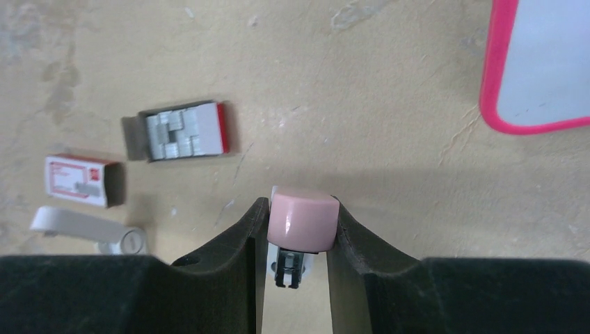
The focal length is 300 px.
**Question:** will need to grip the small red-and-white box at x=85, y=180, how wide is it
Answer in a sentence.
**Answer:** The span of the small red-and-white box at x=85, y=180 from edge to edge is 39 mm.

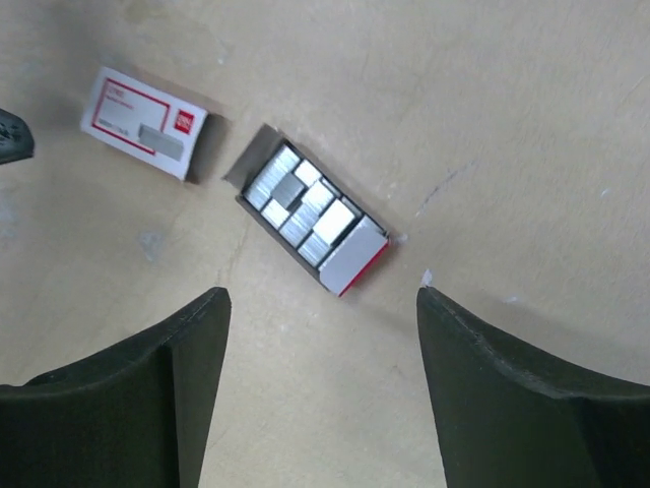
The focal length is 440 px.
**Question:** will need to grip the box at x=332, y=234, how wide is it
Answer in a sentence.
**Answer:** The span of the box at x=332, y=234 from edge to edge is 42 mm.

